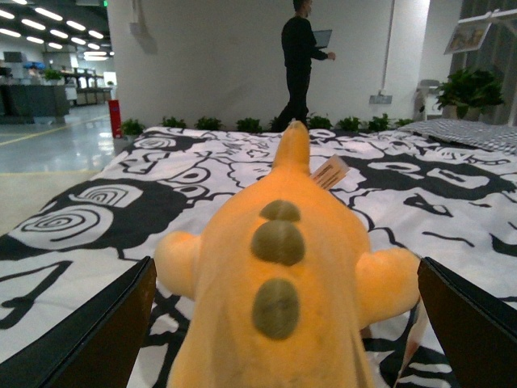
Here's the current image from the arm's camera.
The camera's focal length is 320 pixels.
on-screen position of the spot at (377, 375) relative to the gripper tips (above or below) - Below
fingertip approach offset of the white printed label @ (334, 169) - 18.7 cm
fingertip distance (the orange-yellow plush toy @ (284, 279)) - 1.9 cm
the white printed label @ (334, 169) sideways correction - Right: 6.0 cm
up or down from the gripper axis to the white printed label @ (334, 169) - Down
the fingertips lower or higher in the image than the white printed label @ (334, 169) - Lower
